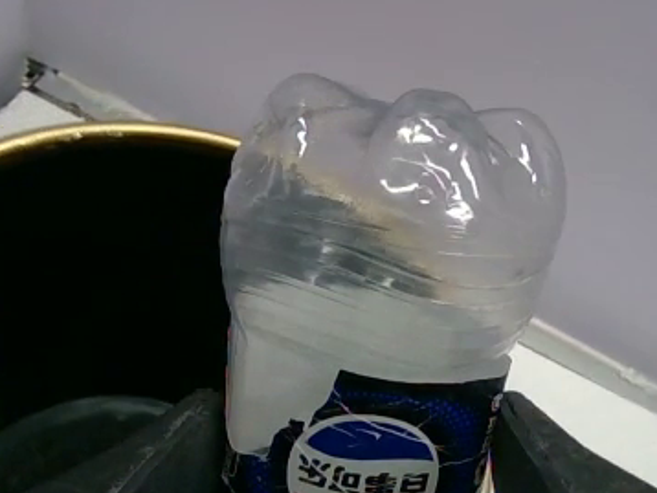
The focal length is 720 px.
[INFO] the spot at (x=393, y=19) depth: 51.4 cm
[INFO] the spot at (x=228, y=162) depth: 30.8 cm
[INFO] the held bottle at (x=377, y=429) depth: 11.7 cm
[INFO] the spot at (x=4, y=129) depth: 59.7 cm
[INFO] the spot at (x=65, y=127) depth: 27.7 cm
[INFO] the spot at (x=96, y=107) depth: 64.5 cm
